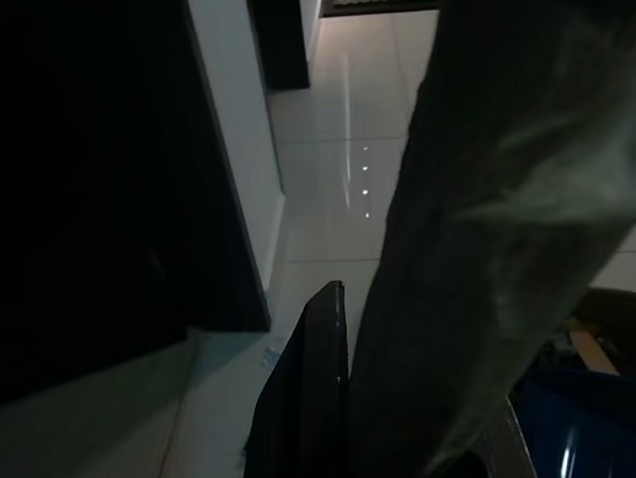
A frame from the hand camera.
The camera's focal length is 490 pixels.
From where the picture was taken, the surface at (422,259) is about 2.5 in away.
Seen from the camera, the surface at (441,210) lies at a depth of 2.4 in.
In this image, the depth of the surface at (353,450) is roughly 2.7 in.
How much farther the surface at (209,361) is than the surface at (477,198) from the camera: 40.3 in.
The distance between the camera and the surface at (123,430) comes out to 39.0 in.
